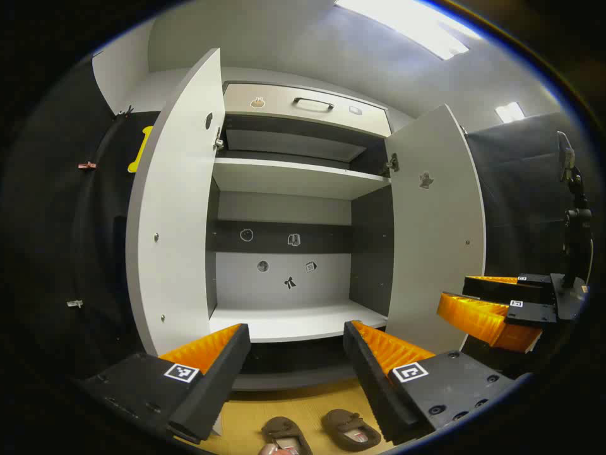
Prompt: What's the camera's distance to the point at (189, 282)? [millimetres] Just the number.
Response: 275

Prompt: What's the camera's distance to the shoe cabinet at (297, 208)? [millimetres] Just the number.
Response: 736

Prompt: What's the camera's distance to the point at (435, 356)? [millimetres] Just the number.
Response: 65

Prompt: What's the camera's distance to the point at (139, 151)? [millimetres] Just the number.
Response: 629

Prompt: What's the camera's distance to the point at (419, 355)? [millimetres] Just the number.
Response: 78

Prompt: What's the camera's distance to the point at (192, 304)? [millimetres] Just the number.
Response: 276

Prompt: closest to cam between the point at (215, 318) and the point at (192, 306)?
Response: point at (192, 306)

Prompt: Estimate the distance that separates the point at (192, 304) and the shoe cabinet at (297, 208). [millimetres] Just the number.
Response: 536

